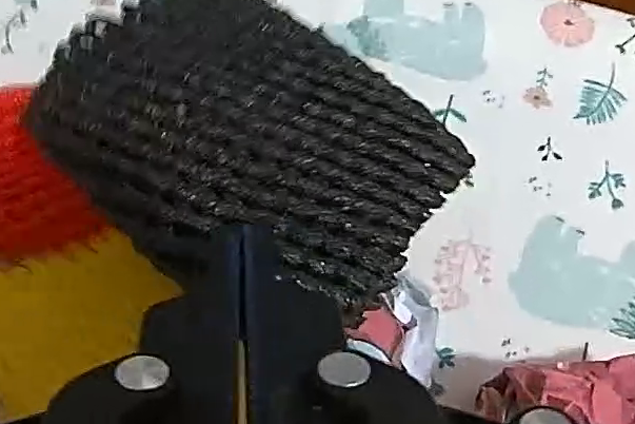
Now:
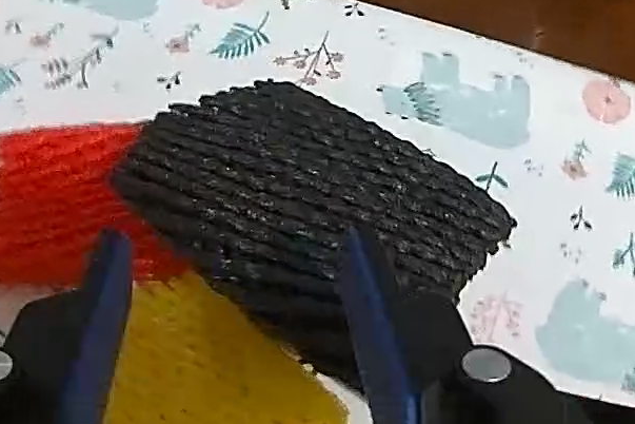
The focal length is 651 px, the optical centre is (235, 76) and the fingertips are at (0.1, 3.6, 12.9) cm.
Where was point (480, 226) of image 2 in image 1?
[437, 164]
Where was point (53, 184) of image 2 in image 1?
out of view
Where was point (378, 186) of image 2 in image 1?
[321, 120]
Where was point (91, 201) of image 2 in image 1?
[12, 167]
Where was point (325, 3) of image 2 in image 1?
out of view
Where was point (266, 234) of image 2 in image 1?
[195, 191]
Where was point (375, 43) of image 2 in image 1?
out of view
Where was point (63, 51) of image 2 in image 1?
out of view
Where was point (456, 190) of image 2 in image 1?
[408, 124]
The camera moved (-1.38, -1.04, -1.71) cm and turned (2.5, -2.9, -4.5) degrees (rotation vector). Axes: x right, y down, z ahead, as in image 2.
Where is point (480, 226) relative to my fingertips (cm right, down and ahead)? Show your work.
Same point in image 1: (437, 164)
Lens distortion: too large to triangulate
Depth ≈ 16.2 cm
Right of the camera ≈ 6.6 cm
Down from the camera ≈ 4.0 cm
Offset = (right, down, depth) − fingertips = (6.6, 4.0, 16.2) − (0.1, 3.6, 12.9) = (6.5, 0.4, 3.3) cm
Between the fingers? no
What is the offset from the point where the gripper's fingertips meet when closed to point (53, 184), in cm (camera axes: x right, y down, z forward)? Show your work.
Same point in image 1: out of view, so can't triangulate
Depth ≈ 22.1 cm
Right of the camera ≈ -6.4 cm
Down from the camera ≈ 3.8 cm
Offset = (right, down, depth) − fingertips = (-6.4, 3.8, 22.1) − (0.1, 3.6, 12.9) = (-6.5, 0.2, 9.2) cm
Between the fingers? no
